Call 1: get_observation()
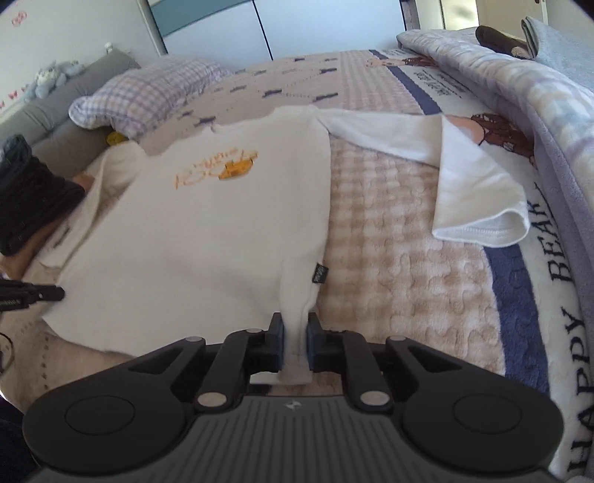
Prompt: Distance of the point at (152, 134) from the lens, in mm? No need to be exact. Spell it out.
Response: Seven hundred fifty-nine millimetres.

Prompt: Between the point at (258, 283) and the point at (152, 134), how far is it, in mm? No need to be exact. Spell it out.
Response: Eight hundred twenty-five millimetres.

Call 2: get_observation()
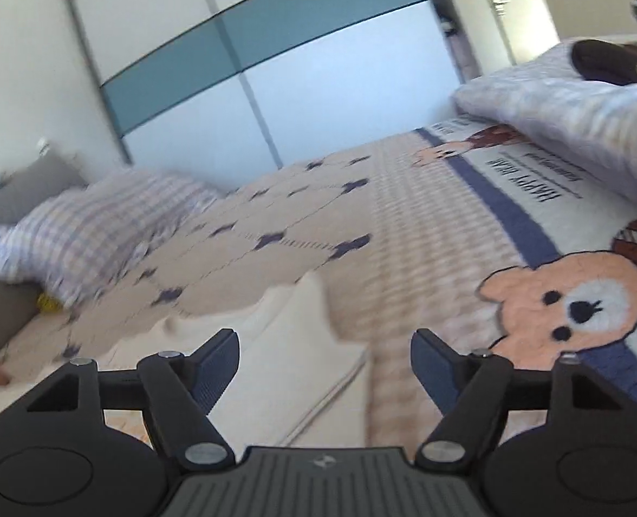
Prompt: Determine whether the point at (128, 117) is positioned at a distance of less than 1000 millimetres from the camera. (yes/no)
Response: No.

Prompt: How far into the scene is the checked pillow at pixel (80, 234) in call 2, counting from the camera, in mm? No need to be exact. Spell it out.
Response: Eight hundred fifty-five millimetres.

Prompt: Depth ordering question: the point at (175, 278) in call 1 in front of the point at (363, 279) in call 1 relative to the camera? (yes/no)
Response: No.

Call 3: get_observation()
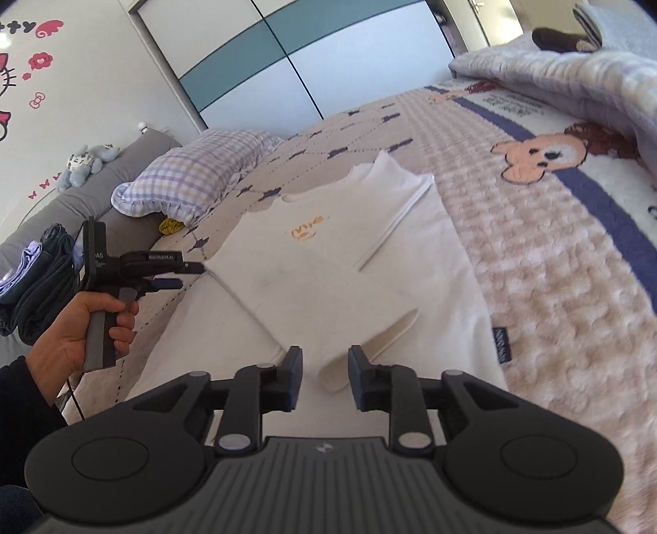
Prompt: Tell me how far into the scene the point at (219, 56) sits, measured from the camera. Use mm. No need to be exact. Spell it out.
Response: One thousand four hundred seventy-five millimetres.

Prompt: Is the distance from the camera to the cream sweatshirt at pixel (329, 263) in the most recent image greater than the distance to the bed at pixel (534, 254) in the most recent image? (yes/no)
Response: Yes.

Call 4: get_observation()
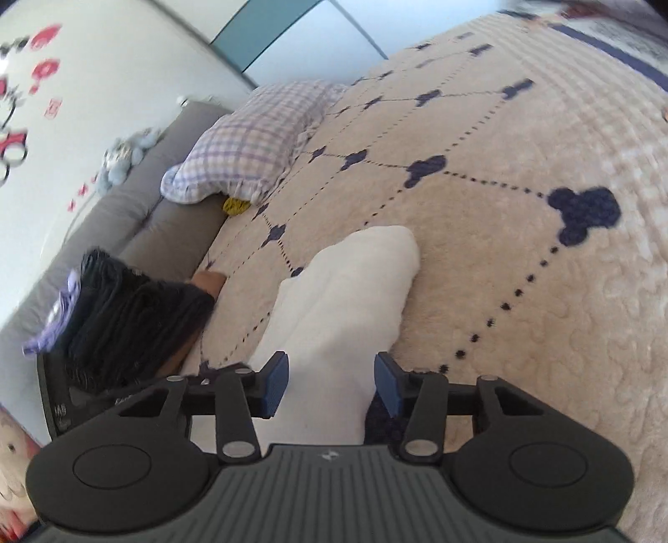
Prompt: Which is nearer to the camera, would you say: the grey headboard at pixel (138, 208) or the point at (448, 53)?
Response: The point at (448, 53).

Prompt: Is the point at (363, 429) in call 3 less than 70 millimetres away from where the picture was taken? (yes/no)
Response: No.

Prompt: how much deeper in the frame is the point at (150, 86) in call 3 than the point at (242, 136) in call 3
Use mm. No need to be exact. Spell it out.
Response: Two hundred twenty-five millimetres.

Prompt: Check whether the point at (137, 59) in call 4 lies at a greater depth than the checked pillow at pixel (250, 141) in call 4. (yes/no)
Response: Yes.

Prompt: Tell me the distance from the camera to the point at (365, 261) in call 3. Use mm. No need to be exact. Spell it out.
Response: Two hundred seventy-eight millimetres.

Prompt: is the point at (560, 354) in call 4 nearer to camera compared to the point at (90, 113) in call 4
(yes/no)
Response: Yes.

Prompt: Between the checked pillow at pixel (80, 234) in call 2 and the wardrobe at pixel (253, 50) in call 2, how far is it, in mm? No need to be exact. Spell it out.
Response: One thousand one hundred fifty-seven millimetres.

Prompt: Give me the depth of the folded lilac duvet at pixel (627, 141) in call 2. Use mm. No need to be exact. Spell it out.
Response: Two hundred twenty-six millimetres.

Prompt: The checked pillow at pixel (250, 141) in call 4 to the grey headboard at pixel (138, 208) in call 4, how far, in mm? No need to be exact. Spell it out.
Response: Four hundred thirteen millimetres.

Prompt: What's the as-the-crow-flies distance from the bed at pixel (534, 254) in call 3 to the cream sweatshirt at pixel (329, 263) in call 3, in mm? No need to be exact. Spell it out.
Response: One hundred eighty-six millimetres.

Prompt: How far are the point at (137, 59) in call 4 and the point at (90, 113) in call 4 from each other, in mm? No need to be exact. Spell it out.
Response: Four hundred eighty-eight millimetres.

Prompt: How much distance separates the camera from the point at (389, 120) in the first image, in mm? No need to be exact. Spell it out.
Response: Three hundred forty-two millimetres.

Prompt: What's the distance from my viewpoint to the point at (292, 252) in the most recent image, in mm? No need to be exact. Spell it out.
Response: Four hundred fifty-nine millimetres.

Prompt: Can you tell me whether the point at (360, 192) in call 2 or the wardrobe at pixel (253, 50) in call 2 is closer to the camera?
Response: The point at (360, 192) in call 2.

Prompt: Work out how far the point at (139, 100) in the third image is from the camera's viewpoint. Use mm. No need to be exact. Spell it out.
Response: One thousand three hundred forty-nine millimetres.

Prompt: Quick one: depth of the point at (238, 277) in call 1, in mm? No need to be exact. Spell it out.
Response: Two hundred six millimetres.

